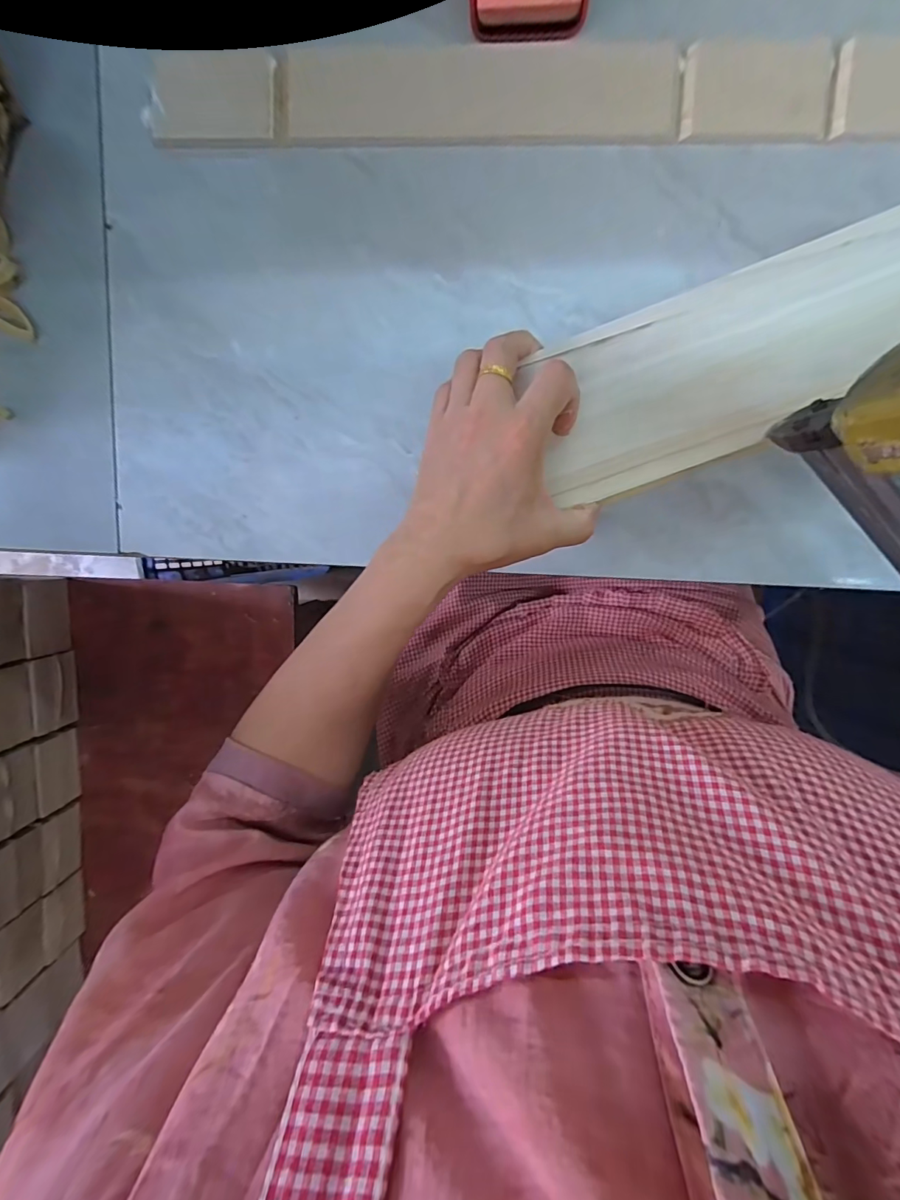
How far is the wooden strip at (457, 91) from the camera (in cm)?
33.0
